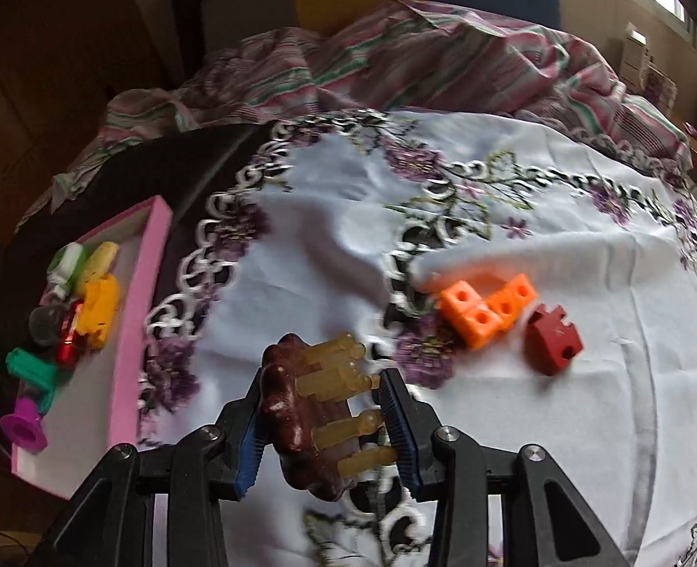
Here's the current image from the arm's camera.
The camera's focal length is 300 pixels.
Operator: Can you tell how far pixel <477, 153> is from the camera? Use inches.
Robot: 11.5 inches
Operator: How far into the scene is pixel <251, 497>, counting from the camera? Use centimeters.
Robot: 14.1 centimeters
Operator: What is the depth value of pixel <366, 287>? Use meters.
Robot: 0.209 meters
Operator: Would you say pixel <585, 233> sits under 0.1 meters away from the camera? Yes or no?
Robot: no
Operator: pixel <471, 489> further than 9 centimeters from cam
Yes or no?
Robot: no
